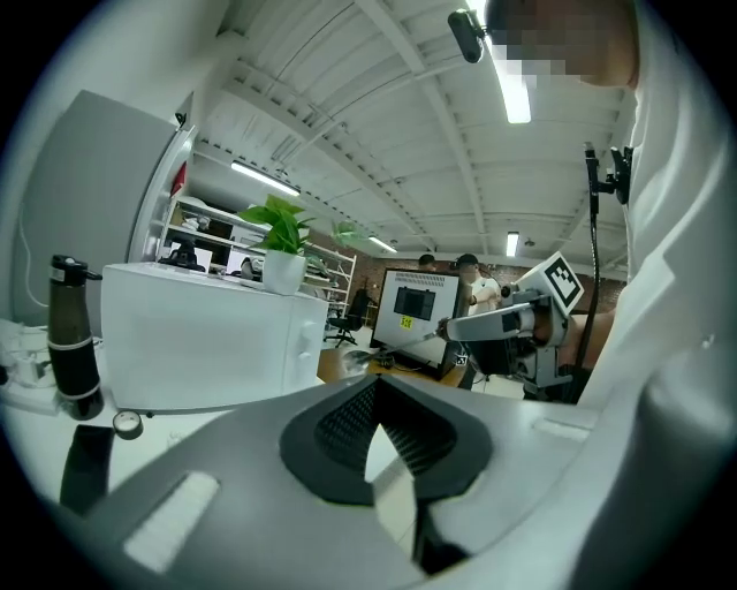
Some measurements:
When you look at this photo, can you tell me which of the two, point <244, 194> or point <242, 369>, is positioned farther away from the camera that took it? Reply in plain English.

Point <244, 194> lies farther out.

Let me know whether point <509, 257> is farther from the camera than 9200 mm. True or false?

false

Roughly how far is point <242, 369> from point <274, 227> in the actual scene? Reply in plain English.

It's about 286 mm.

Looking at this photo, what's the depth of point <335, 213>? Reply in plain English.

That's 3949 mm.

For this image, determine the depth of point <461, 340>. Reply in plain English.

Depth: 181 mm.

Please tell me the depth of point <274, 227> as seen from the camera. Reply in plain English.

Depth: 298 mm.

